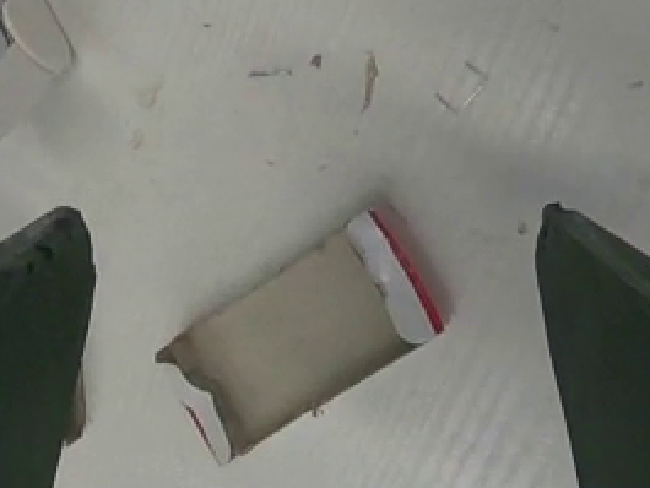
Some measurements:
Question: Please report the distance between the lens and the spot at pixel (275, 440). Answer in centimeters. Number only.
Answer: 28.2

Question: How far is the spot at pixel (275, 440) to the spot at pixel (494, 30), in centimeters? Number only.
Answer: 13.1

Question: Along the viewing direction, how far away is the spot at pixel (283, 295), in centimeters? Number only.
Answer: 27.3

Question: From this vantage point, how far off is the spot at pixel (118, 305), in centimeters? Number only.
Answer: 29.2

